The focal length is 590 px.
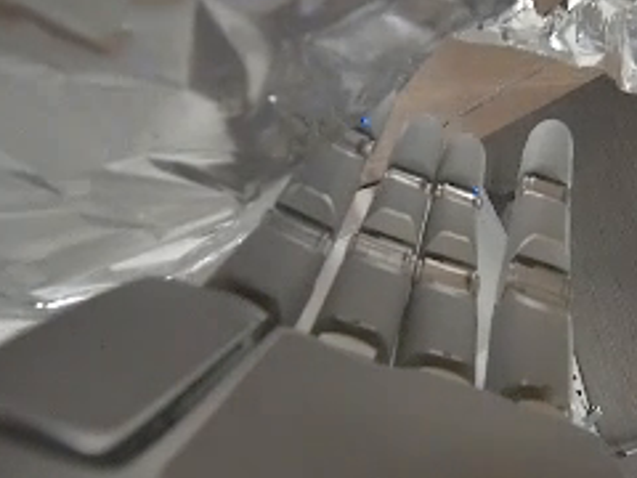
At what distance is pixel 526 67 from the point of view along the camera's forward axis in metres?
0.42

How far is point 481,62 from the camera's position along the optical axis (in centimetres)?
35.9

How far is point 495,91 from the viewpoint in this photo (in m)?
0.46

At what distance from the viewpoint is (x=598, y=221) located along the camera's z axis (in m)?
1.69

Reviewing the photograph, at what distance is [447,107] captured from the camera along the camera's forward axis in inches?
17.80

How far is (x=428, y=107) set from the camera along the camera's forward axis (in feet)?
1.41
